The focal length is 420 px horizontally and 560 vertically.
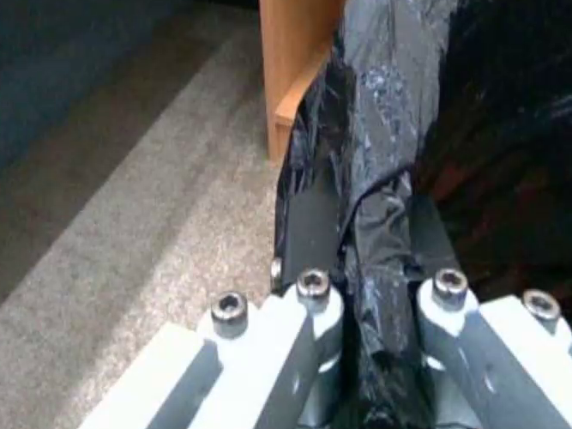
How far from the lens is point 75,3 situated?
39.7cm

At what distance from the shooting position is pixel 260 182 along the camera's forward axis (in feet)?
2.096

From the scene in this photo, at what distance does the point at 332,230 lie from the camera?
4.44 inches

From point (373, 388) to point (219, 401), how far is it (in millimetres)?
35

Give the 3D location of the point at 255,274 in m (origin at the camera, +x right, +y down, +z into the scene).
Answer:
(-0.037, 0.056, 0.542)

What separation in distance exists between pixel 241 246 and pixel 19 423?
0.902ft

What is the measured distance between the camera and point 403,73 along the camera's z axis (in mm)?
110

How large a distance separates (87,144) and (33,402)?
0.348 metres

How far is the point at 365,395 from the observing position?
0.295 feet

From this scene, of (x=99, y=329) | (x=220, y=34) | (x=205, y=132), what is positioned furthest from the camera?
(x=220, y=34)

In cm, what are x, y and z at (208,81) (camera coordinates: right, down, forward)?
(-14.6, -19.2, 80.5)

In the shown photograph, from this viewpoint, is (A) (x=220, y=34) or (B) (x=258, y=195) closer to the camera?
(B) (x=258, y=195)

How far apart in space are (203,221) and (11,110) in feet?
0.896

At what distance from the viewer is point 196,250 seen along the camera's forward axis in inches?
22.48

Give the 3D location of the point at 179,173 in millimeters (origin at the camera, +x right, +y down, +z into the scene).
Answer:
(-163, -48, 660)

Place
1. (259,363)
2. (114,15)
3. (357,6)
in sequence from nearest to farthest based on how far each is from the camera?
(259,363)
(357,6)
(114,15)

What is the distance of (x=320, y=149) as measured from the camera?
0.136m

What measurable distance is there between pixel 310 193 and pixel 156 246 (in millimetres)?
490

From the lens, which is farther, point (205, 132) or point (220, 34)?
point (220, 34)

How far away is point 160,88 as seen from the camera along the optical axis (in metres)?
0.798

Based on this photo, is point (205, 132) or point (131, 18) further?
point (205, 132)

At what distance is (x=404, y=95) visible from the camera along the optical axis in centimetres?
10.8

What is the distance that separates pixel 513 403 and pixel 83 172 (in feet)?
2.300
